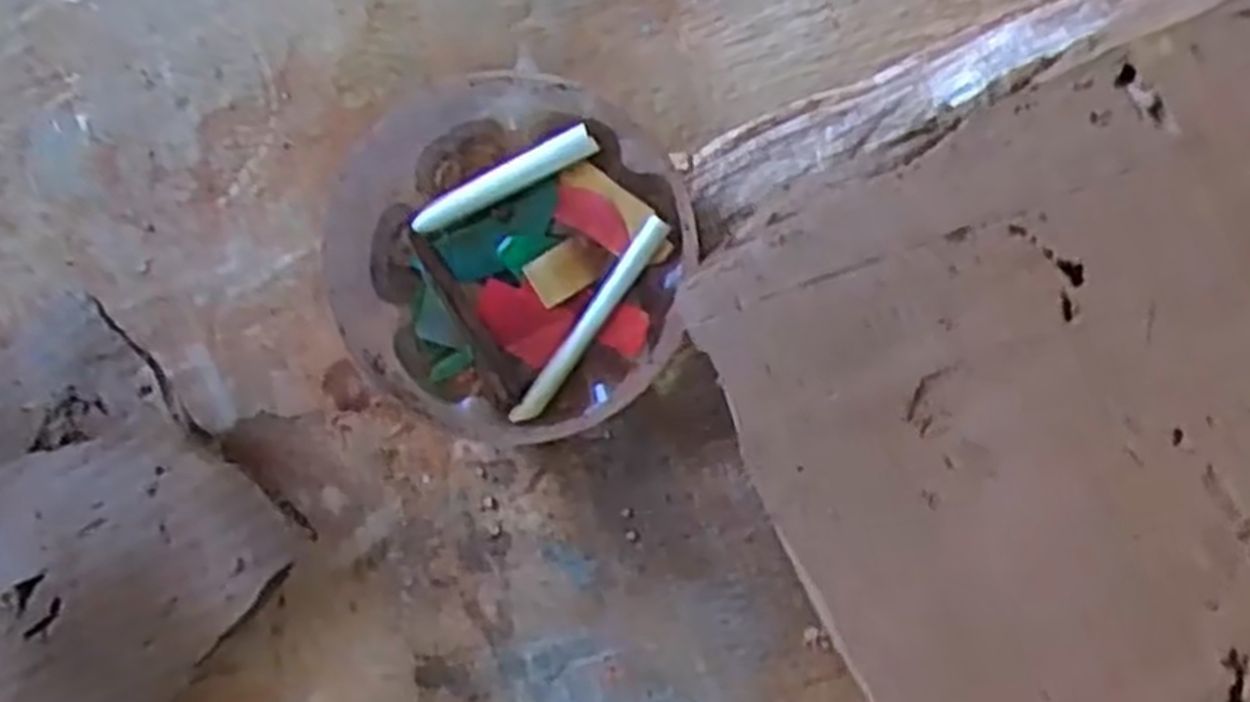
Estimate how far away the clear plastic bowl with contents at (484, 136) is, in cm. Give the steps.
Edges: (322, 251), (700, 251)
Actual size ≈ 26.8 cm
Size in pixels = 700 − 322 = 378 px
Focal length ≈ 1070 px
Depth = focal length × actual size / size in pixels = 1070 × 26.8 / 378 = 75.9 cm
